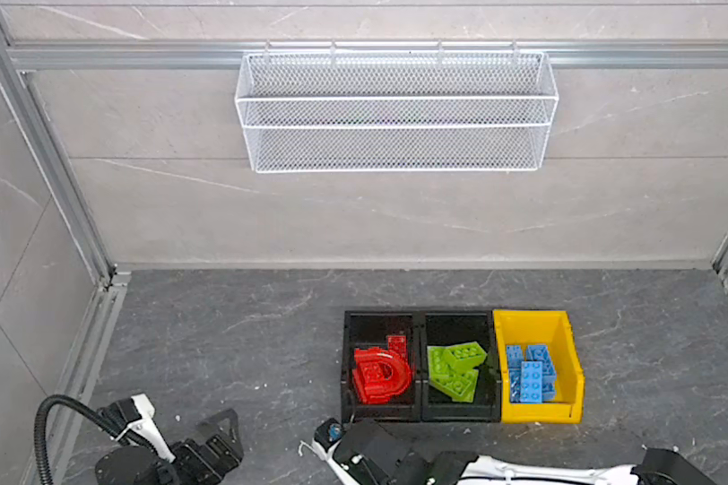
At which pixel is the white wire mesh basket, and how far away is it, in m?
(488, 116), 0.903 m
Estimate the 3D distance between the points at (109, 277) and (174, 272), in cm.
13.0
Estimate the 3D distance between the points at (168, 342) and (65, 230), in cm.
27.5
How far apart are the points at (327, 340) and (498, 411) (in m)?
0.321
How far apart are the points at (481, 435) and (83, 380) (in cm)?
66.5
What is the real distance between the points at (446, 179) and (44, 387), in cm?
75.5
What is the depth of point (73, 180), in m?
1.110
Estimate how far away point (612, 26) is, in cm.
91.8
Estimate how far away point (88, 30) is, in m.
0.918
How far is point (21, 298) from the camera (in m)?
0.999
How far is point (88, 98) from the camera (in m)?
1.000
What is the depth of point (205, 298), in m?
1.188
